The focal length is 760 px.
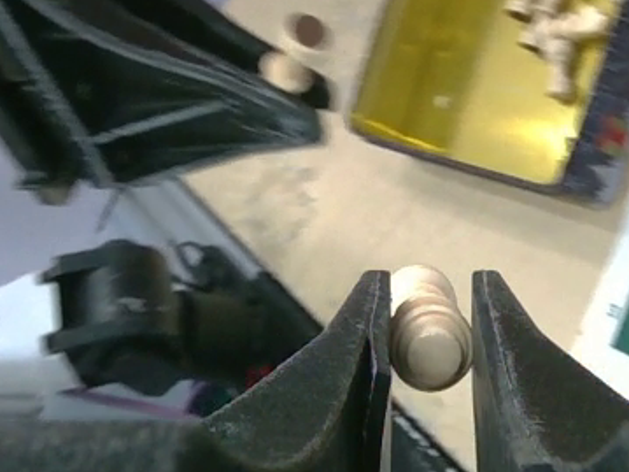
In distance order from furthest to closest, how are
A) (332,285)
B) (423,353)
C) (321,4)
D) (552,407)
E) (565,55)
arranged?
(321,4) > (332,285) > (565,55) > (423,353) > (552,407)

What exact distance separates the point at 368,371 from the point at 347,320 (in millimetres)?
15

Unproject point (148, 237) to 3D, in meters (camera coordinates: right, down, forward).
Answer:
(-0.150, 0.001, 0.740)

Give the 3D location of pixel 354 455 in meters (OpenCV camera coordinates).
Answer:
(0.004, 0.019, 0.069)

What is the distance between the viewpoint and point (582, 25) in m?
0.40

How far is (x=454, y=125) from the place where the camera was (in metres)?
0.47

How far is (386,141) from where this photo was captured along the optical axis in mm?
457

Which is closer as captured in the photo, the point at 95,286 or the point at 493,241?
the point at 493,241

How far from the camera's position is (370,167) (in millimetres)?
536

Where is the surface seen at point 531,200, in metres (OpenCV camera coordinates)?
(0.125, -0.020, 0.423)

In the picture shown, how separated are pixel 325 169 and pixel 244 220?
10.2 cm

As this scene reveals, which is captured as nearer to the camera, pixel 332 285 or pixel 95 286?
pixel 95 286

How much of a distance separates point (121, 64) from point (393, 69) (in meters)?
0.26

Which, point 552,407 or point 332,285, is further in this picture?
point 332,285

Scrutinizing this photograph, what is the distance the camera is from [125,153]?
0.926 feet

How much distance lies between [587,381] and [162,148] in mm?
220

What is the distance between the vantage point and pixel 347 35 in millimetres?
582

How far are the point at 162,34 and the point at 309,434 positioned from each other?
0.20 metres

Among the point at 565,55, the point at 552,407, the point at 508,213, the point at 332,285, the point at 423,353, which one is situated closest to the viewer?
the point at 552,407

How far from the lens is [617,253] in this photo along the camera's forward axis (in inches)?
14.71

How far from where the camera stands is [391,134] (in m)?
0.48

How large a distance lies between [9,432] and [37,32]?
0.747 feet

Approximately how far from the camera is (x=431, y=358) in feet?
0.43
